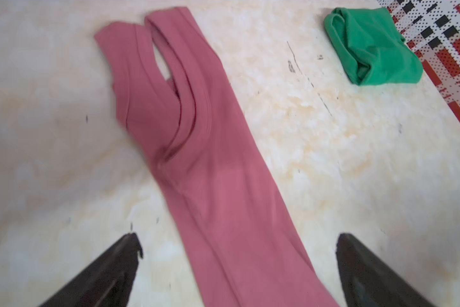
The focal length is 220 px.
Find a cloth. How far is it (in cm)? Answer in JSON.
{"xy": [377, 60], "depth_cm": 37.8}
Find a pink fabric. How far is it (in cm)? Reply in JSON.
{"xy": [254, 274], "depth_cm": 22.8}
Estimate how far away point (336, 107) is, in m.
0.36
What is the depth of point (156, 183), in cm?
23.1
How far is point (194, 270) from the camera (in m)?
0.21
